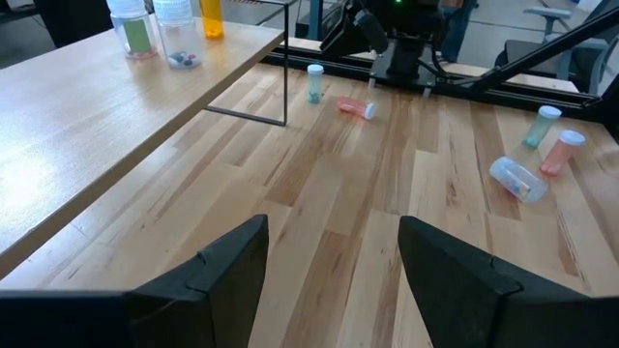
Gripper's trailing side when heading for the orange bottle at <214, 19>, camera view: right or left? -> Right.
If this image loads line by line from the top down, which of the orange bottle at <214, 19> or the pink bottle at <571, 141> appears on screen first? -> The orange bottle.
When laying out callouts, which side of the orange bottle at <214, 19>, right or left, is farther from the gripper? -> Left.
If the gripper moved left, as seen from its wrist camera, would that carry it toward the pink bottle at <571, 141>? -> No.
